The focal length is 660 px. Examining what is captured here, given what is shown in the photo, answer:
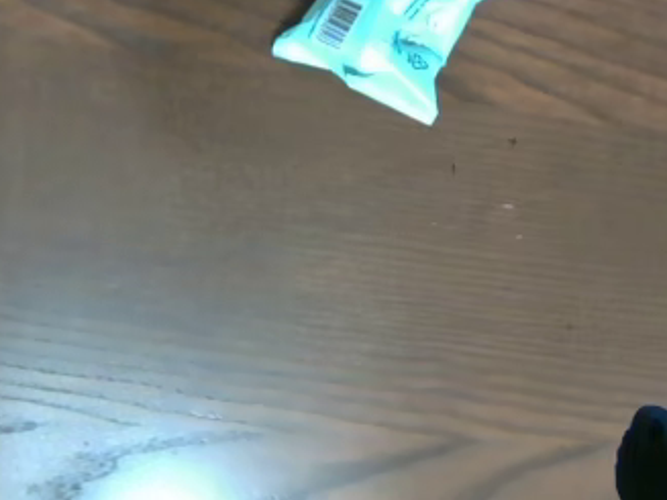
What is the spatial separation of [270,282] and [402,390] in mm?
92

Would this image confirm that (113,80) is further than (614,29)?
No

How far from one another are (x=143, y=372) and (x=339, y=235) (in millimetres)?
118

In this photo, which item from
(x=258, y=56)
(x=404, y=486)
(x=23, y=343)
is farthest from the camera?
(x=404, y=486)

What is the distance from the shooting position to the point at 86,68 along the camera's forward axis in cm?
30.6

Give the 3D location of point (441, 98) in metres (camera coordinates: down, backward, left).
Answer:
(-0.081, -0.353, -0.057)

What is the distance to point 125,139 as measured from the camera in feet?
1.02

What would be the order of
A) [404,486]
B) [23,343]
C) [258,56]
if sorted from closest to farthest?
[23,343] → [258,56] → [404,486]

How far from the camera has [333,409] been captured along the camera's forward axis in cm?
34.7

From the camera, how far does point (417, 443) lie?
36.0 centimetres

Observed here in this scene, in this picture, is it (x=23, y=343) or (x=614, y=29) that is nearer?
(x=23, y=343)

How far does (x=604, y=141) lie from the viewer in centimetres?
38.0

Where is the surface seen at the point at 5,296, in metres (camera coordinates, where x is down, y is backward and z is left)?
(0.022, -0.303, 0.153)

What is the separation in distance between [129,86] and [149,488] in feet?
0.64

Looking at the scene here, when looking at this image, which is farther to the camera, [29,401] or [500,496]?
[500,496]

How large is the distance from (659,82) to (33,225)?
352 millimetres

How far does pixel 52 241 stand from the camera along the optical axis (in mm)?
307

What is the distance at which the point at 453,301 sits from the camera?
361 mm

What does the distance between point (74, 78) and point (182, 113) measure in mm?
53

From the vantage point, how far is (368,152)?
0.34 m

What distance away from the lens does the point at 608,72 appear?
1.243ft

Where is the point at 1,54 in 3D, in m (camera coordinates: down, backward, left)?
(-0.091, -0.296, 0.155)

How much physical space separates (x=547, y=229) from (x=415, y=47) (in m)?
0.13
